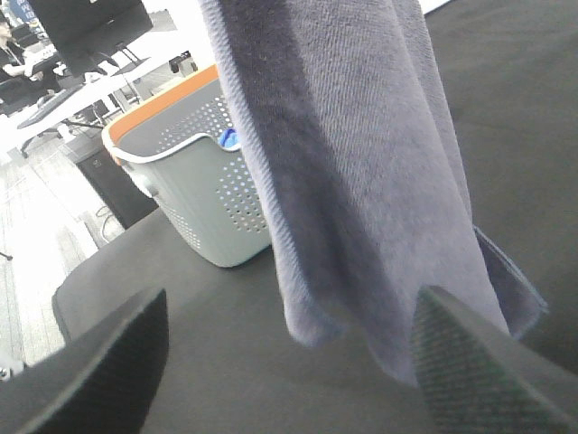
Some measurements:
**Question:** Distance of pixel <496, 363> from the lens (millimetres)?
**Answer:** 80 millimetres

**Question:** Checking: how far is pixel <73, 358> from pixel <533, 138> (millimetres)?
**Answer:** 627 millimetres

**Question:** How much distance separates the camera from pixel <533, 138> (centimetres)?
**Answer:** 58.8 centimetres

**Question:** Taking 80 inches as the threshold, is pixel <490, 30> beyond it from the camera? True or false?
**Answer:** False

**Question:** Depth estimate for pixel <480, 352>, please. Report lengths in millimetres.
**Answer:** 86 millimetres

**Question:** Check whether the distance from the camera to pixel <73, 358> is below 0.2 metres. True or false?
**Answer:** True

